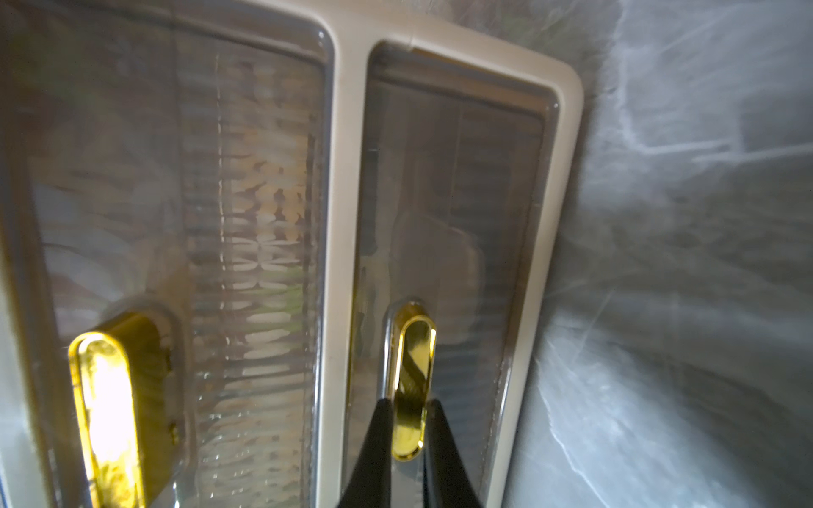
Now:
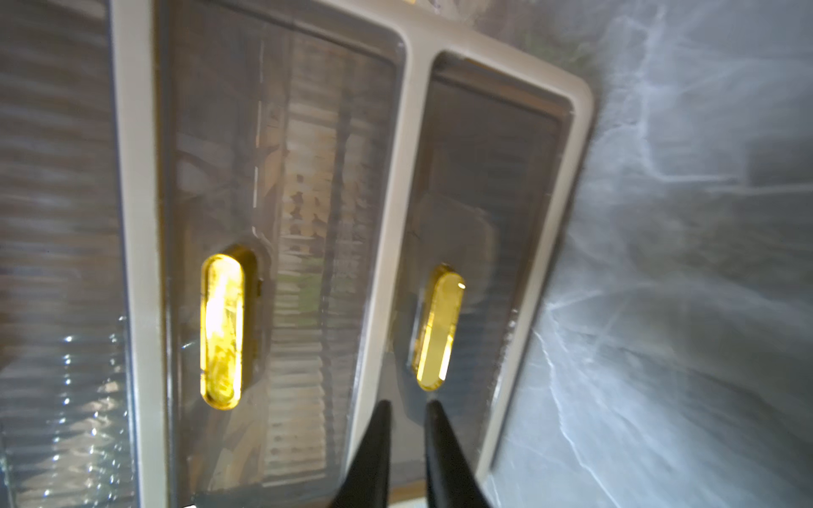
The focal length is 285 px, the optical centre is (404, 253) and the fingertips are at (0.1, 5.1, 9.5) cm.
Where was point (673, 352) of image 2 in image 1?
[664, 344]
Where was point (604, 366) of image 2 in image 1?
[592, 362]
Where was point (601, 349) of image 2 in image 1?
[589, 343]
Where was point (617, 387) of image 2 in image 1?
[606, 385]
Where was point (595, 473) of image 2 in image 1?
[588, 478]
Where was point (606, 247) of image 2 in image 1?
[589, 231]
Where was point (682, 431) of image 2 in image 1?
[680, 433]
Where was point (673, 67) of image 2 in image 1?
[651, 24]
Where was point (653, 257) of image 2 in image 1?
[639, 239]
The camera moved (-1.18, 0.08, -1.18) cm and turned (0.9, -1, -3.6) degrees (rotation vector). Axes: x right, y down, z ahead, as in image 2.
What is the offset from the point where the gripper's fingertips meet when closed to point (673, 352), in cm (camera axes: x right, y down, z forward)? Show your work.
Match in image 1: (664, 344)
Lens distortion: small, but non-square pixels can throw off triangulation
Depth ≈ 9.2 cm
Right of the camera ≈ 8.7 cm
Down from the camera ≈ 3.0 cm
From the fingertips = (right, down, depth) − fingertips = (8.7, 3.0, 9.2) − (0.1, 5.1, 9.5) = (8.6, -2.1, -0.3) cm
Would closing now pinch that exact spot? no
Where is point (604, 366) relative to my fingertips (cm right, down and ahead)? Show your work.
Match in image 1: (592, 362)
Lens distortion: small, but non-square pixels can throw off triangulation
Depth ≈ 11.2 cm
Right of the camera ≈ 7.9 cm
Down from the camera ≈ 4.2 cm
From the fingertips = (right, down, depth) − fingertips = (7.9, 4.2, 11.2) − (0.1, 5.1, 9.5) = (7.8, -0.9, 1.7) cm
Would closing now pinch that exact spot? no
